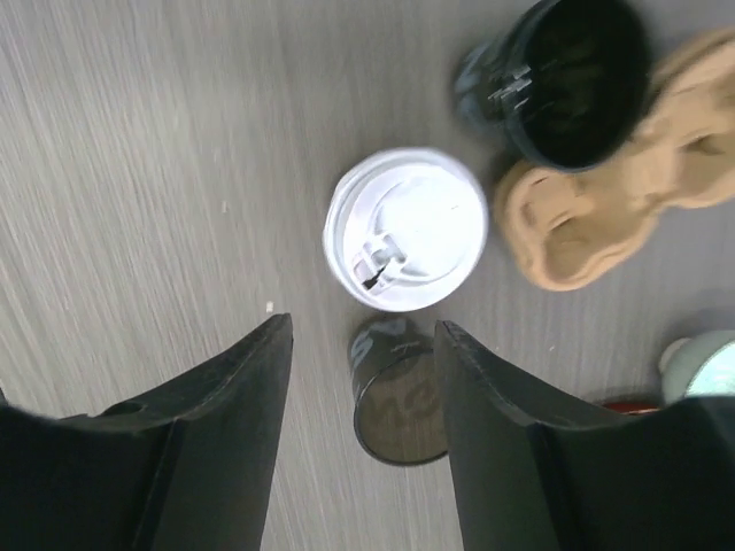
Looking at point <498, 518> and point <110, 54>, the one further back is point <110, 54>.
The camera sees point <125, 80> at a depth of 0.267 m.
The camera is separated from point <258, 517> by 0.109 m.
